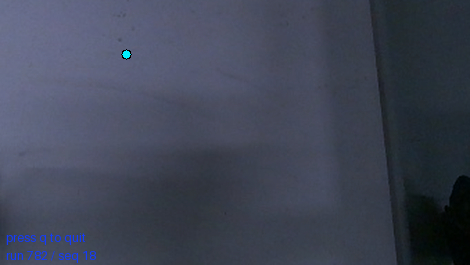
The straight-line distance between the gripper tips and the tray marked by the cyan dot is 1.4 in.
